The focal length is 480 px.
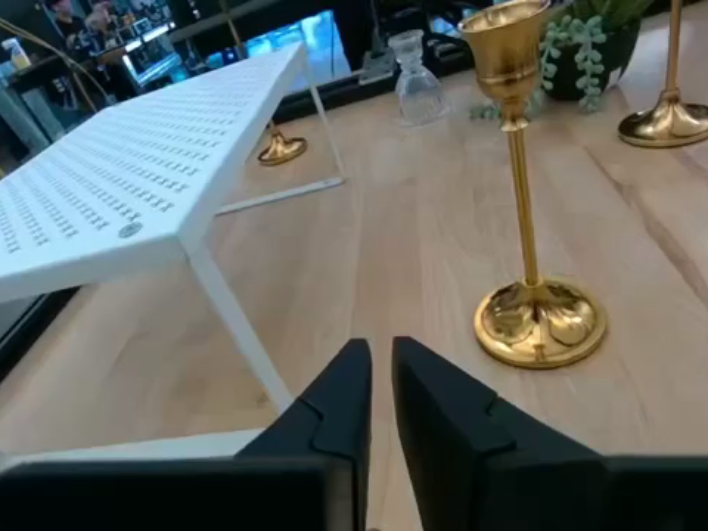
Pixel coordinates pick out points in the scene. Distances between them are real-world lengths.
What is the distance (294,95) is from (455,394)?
74.3cm

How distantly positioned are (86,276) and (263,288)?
0.648 ft

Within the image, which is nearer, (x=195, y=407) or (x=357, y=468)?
(x=357, y=468)

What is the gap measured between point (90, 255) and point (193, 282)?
9.58 inches

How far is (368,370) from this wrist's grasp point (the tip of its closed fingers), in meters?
0.023

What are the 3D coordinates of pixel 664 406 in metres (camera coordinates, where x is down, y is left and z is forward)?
(0.060, -0.131, 0.206)

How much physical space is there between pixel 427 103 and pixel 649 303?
1.217 feet

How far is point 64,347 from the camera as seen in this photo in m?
0.390

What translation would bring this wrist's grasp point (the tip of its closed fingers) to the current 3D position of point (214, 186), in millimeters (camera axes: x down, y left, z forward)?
(-53, 64, 89)

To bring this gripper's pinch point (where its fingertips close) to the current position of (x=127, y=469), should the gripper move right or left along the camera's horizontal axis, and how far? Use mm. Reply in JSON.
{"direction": "left", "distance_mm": 22}

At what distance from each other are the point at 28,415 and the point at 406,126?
1.500 feet

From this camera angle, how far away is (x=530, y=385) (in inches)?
9.15

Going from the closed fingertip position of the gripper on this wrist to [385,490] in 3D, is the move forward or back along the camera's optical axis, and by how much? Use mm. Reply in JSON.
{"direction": "forward", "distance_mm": 100}

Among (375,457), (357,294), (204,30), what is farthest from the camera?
(204,30)

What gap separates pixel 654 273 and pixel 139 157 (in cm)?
29.4

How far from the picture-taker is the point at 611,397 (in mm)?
215

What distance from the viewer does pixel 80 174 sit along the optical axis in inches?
10.81

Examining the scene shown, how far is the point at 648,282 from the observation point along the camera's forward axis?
26.3cm

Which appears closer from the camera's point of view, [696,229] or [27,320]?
[696,229]

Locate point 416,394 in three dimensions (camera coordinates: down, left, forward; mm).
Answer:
(23, -11, 84)

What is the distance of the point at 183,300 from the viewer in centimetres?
39.2

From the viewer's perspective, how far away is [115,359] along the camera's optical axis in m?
0.352

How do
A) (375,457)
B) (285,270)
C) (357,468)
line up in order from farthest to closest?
(285,270), (375,457), (357,468)

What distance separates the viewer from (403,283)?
323 mm

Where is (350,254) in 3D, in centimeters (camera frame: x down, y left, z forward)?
(-0.8, 0.3, 37.1)

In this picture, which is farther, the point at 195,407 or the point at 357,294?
the point at 357,294

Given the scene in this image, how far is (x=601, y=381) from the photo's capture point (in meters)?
0.223
